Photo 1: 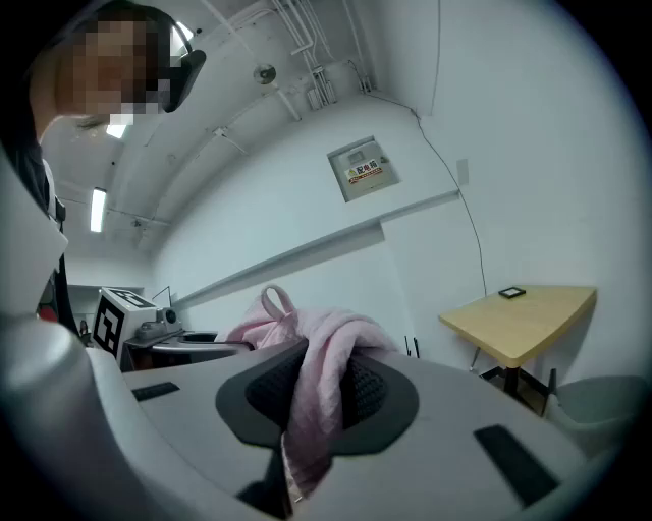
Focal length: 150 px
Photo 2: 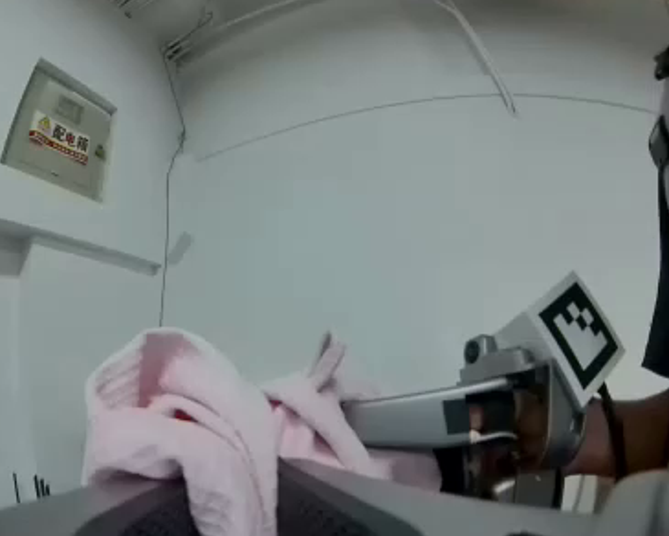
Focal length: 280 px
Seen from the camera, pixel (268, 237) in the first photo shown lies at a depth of 1.28 m.
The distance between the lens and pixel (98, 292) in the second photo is 0.82 m.
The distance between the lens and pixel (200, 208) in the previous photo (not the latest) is 1.73 m.
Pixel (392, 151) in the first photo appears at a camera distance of 1.00 m.
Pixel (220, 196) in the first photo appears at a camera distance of 1.58 m.
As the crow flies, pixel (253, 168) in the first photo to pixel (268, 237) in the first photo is 0.88 m.
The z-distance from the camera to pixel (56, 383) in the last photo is 0.56 m.
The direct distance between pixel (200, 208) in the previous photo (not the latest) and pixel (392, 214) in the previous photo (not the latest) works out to 2.38 m.
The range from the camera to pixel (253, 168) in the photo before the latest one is 1.45 m.
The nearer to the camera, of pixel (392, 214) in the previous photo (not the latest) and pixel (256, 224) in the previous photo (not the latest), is pixel (392, 214) in the previous photo (not the latest).
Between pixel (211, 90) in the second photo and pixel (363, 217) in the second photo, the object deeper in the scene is pixel (211, 90) in the second photo.
